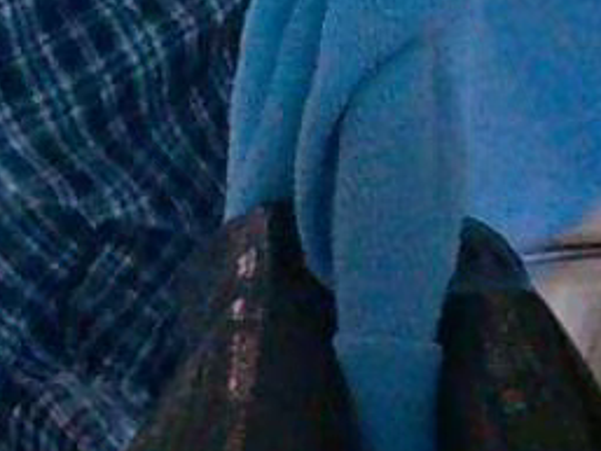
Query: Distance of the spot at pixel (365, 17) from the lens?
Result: approximately 7.3 cm
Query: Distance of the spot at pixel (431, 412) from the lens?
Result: approximately 6.7 cm
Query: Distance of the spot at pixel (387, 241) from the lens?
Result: approximately 7.0 cm
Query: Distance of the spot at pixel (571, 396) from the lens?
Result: approximately 6.5 cm
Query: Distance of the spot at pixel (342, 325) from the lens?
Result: approximately 7.0 cm
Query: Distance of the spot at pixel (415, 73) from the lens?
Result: approximately 7.2 cm
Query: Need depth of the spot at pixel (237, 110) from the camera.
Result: approximately 8.5 cm
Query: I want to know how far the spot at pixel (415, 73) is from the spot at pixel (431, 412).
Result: approximately 2.5 cm
